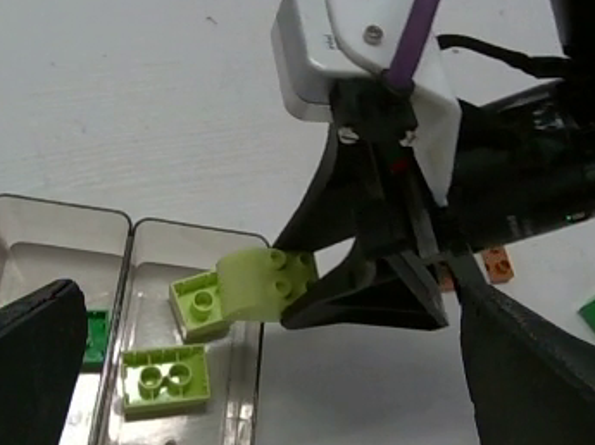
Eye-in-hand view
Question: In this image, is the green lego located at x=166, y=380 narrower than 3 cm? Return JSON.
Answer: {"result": false}

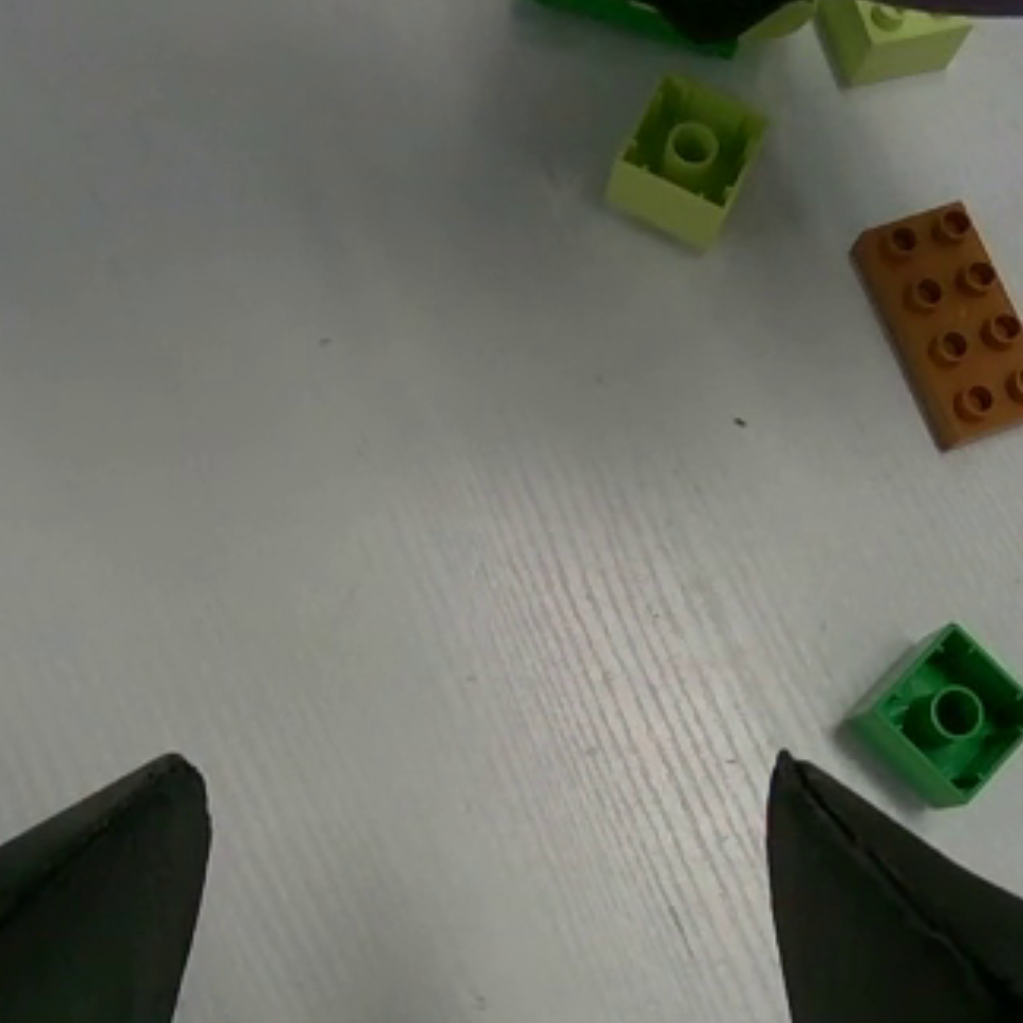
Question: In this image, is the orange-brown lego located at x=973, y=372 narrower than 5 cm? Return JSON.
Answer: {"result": true}

